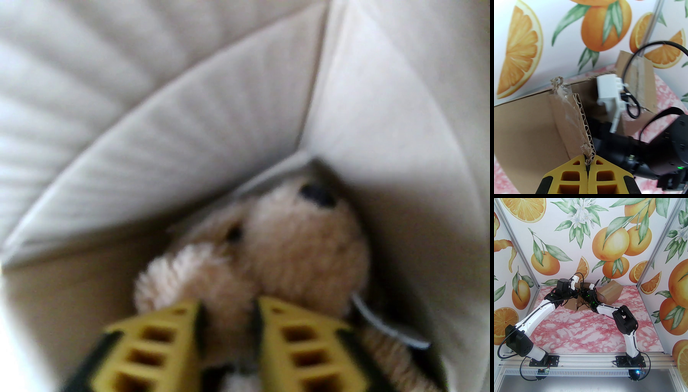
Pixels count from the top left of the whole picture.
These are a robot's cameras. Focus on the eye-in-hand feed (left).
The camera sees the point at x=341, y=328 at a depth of 60 millimeters.
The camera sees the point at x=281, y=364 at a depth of 49 millimeters.
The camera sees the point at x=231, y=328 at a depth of 92 millimeters.
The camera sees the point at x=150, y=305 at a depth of 110 millimeters.
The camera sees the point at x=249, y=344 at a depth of 91 millimeters.
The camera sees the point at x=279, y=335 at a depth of 61 millimeters.
